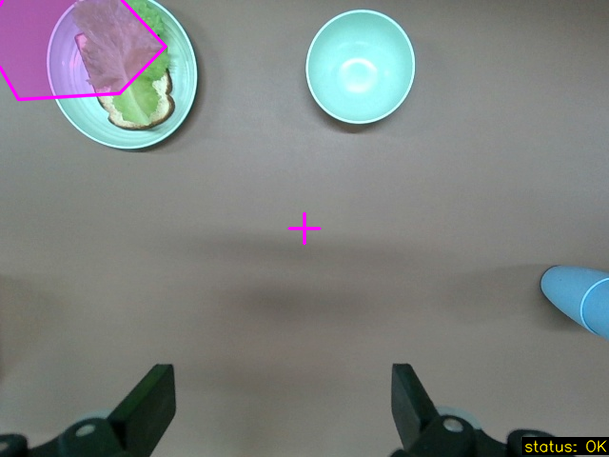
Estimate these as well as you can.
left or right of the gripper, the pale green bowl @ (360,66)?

right

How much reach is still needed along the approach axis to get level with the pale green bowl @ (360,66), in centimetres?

35.2

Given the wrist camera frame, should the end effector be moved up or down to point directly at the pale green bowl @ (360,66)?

up

